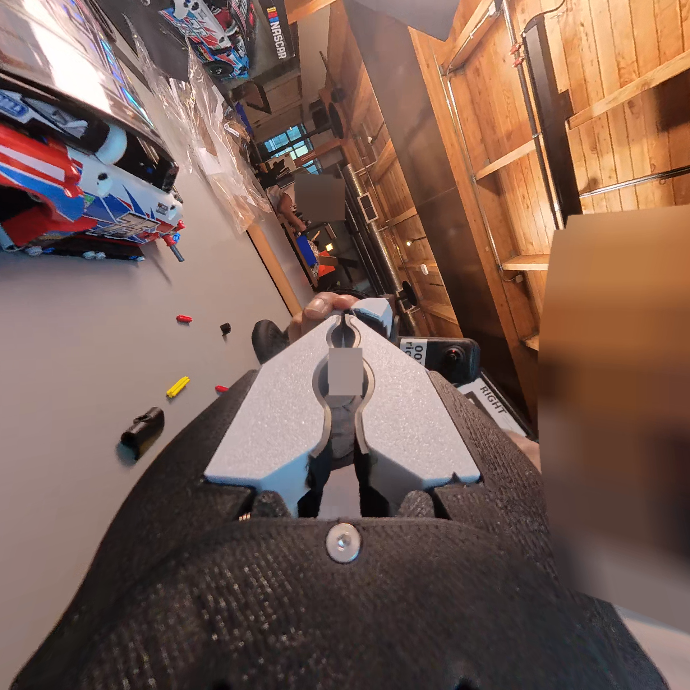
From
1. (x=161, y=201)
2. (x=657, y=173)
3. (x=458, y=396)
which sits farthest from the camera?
(x=657, y=173)

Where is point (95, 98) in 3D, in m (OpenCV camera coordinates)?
(-0.093, -0.092, 0.108)

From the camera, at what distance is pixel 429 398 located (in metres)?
0.086

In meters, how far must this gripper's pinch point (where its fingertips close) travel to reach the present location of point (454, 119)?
4.543

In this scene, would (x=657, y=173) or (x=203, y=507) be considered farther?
(x=657, y=173)

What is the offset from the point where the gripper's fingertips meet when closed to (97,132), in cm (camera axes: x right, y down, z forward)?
(-9.7, -6.8, -4.0)

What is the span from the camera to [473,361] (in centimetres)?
28.1

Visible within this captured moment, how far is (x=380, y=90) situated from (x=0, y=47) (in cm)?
537.9

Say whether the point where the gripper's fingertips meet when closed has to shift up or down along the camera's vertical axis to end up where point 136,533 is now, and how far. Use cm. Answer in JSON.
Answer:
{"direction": "down", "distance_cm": 5.0}

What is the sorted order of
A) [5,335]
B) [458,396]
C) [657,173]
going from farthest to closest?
[657,173]
[5,335]
[458,396]

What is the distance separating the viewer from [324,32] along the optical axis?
473.0 cm

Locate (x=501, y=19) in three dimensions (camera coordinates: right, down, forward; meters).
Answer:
(1.467, -3.054, 2.714)

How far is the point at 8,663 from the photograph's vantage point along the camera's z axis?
0.242 feet

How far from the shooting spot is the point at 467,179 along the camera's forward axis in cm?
372.1

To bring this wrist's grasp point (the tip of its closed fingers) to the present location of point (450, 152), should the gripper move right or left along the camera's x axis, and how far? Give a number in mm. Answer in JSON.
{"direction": "right", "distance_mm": 1323}

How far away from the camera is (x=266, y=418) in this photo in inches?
3.10

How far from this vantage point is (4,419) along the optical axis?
0.096m

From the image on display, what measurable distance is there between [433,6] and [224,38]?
13.96 inches

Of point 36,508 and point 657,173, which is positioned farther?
point 657,173

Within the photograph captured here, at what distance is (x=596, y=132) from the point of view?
2.432 m

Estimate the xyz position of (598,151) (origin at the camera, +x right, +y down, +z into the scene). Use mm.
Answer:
(2186, -1665, 2496)

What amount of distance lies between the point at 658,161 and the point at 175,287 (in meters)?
3.386

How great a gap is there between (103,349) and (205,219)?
337 mm

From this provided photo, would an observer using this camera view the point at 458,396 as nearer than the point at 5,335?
Yes

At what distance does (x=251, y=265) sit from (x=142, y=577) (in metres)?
0.585

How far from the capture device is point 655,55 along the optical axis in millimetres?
1889

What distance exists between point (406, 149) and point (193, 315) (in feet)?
16.626
